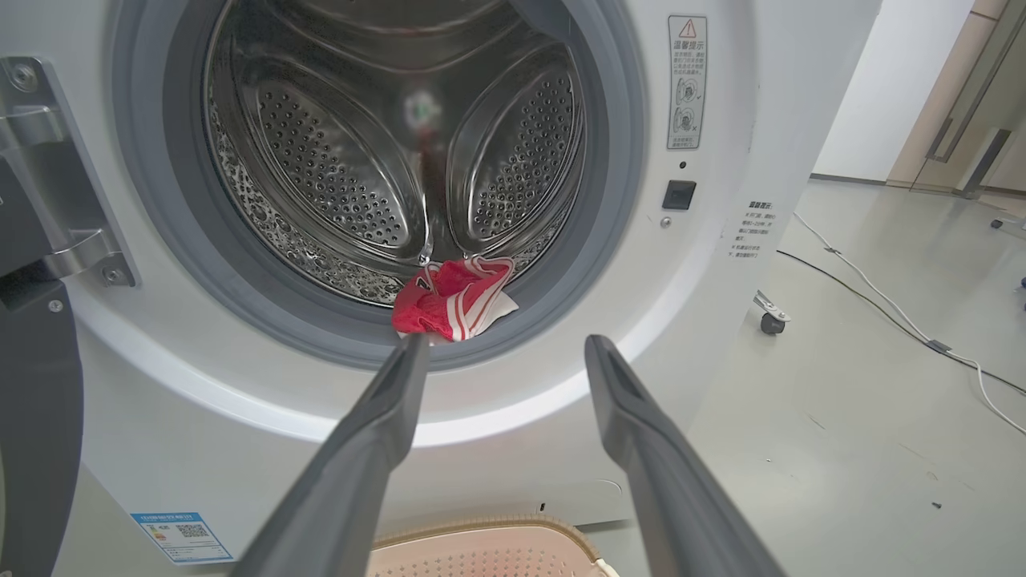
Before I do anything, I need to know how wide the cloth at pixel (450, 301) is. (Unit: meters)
0.104 m.
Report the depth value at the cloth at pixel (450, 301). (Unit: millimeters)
370 mm.
